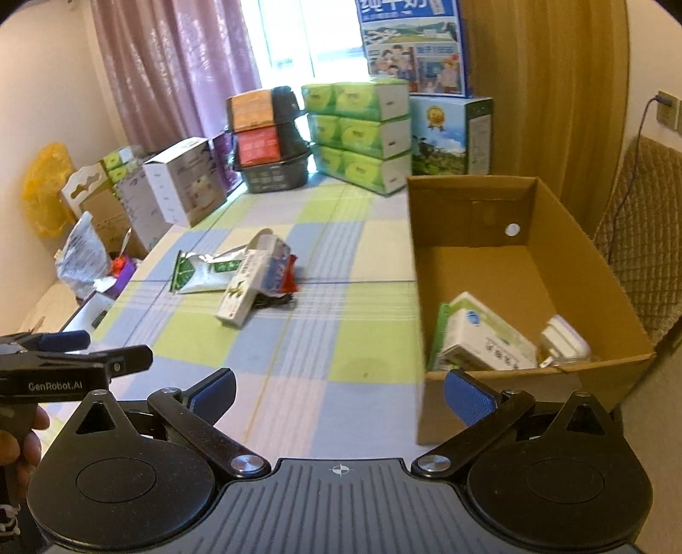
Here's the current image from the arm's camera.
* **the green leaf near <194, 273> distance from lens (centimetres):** 51.1
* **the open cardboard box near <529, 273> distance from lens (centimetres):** 43.3
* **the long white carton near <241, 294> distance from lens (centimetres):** 44.9
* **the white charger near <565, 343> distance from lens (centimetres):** 27.3
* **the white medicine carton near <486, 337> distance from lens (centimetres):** 28.8
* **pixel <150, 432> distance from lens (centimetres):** 7.3
